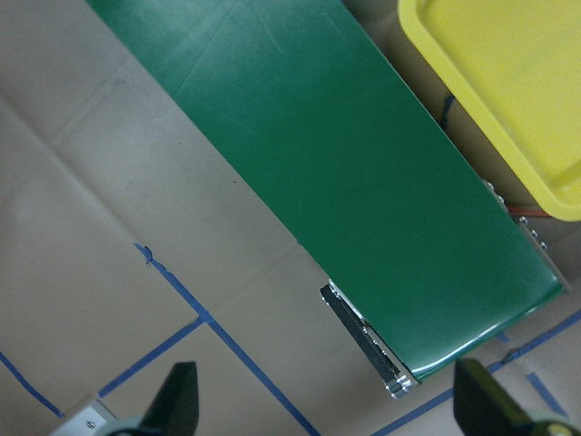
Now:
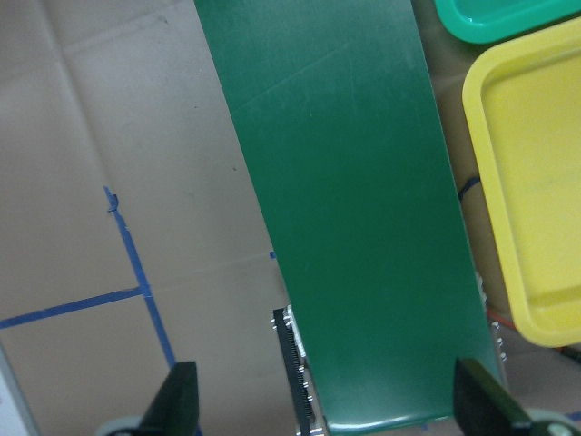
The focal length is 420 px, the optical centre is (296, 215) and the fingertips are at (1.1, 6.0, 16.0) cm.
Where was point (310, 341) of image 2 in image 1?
[361, 302]
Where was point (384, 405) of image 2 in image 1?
[451, 334]
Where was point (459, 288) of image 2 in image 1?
[474, 199]
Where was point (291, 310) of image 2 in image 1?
[332, 282]
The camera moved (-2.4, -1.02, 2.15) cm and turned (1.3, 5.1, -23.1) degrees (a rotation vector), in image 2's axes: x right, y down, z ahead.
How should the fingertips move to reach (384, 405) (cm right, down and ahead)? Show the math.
Match in image 1: (451, 334)
Lens distortion: small
With the camera's turn undone = (451, 334) rotated by (-1.3, -5.1, 23.1) degrees = (352, 385)
Disparity in x = 352 - 384 = -32 px
Pixels from centre = 352 - 296 = 56 px
Depth = (focal length · move right - pixels from centre · move ahead) / disparity = (420 · (-2.4) - 56 · 2.15) / (-32) = (-1008 - 120.4) / (-32) = -1128.4 / (-32) = 35.3 cm
Right of the camera = (x - centre x) · depth / focal length = (384 - 296) · 35.3 / 420 = 7.4 cm
Down from the camera = (y - centre y) · depth / focal length = (405 - 215) · 35.3 / 420 = 16.0 cm
From the fingertips = (right, down, depth) - fingertips = (7.4, 16.0, 35.3) - (1.1, 6.0, 16.0) = (6.3, 10.0, 19.3) cm
Is that point where the fingertips would close? no
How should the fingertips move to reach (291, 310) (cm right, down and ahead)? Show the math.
Match in image 1: (332, 282)
Lens distortion: small
With the camera's turn undone = (332, 282) rotated by (-1.3, -5.1, 23.1) degrees = (264, 293)
Disparity in x = 264 - 291 = -27 px
Pixels from centre = 264 - 296 = -32 px
Depth = (focal length · move right - pixels from centre · move ahead) / disparity = (420 · (-2.4) - (-32) · 2.15) / (-27) = (-1008 - (-68.8)) / (-27) = -939.2 / (-27) = 34.8 cm
Right of the camera = (x - centre x) · depth / focal length = (291 - 296) · 34.8 / 420 = -0.4 cm
Down from the camera = (y - centre y) · depth / focal length = (310 - 215) · 34.8 / 420 = 7.9 cm
From the fingertips = (right, down, depth) - fingertips = (-0.4, 7.9, 34.8) - (1.1, 6.0, 16.0) = (-1.5, 1.9, 18.8) cm
Is that point where the fingertips would close? no
